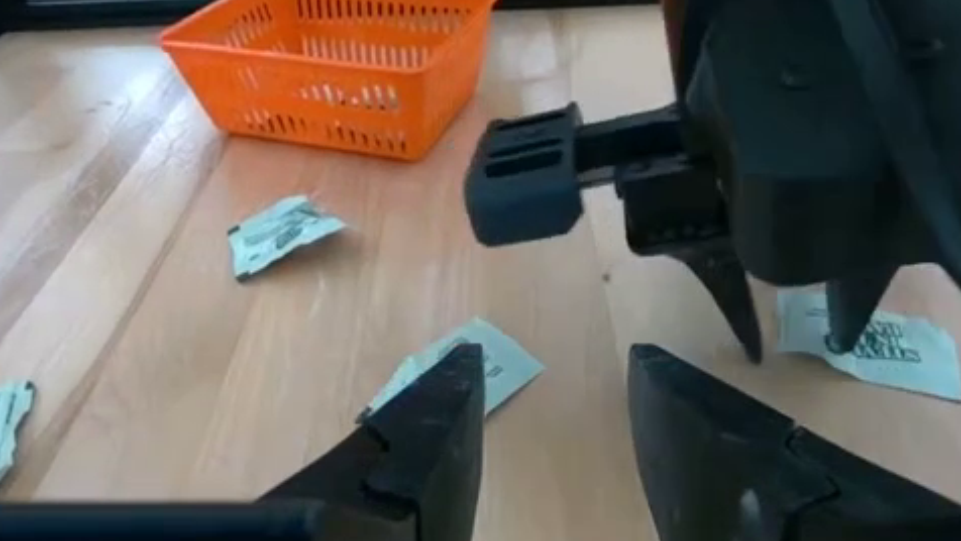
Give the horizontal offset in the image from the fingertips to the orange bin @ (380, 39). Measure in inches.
left: 3.1 inches
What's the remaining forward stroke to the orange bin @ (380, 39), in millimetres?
333 millimetres
